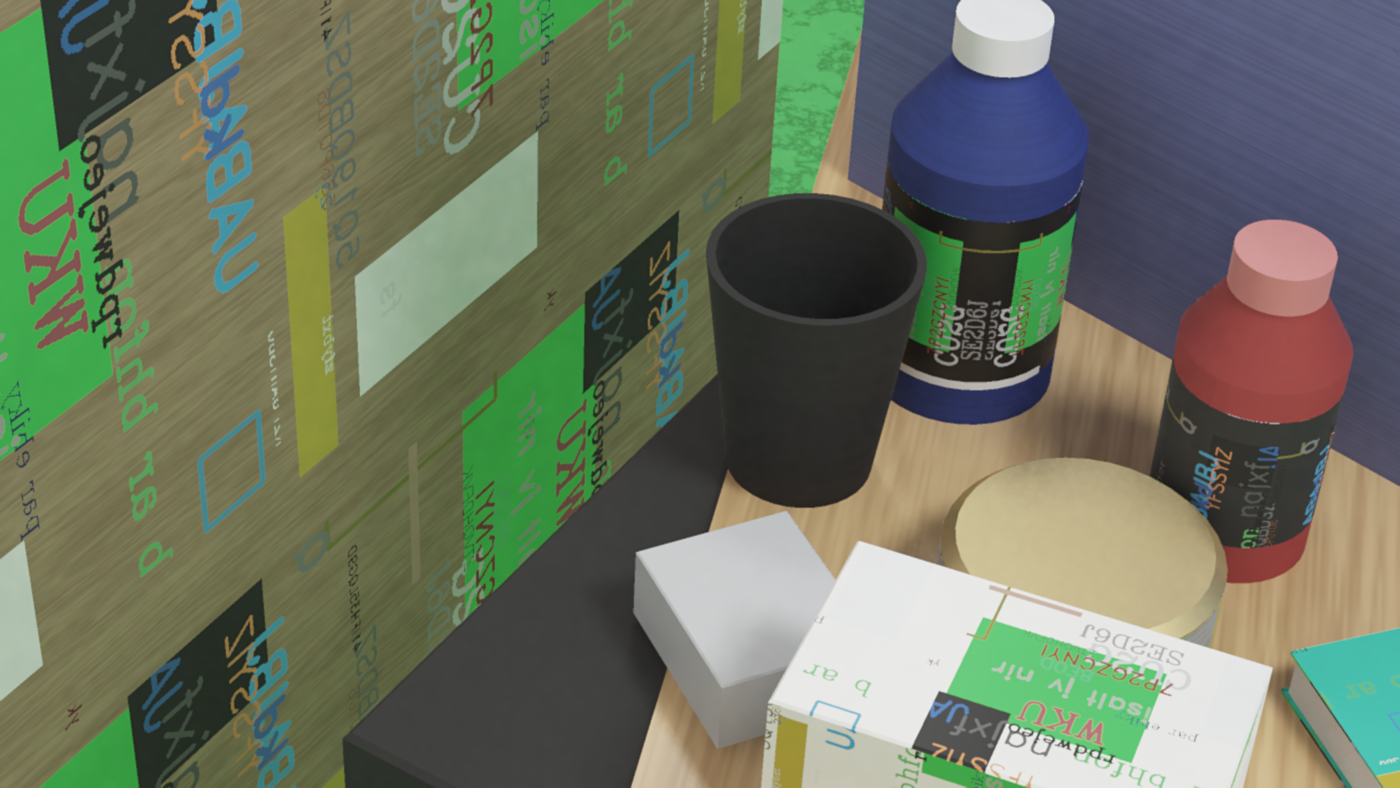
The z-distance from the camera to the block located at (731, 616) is 79.7 cm.
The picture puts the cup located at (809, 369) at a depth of 82.8 cm.
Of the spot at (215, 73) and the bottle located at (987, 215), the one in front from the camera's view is the bottle located at (987, 215).
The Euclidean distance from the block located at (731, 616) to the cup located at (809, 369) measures 8.2 cm.
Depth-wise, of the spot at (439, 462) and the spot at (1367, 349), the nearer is the spot at (1367, 349).
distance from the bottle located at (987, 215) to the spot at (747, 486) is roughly 11.5 cm
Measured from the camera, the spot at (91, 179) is 112.8 cm away.
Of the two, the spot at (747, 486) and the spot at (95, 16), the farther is the spot at (95, 16).
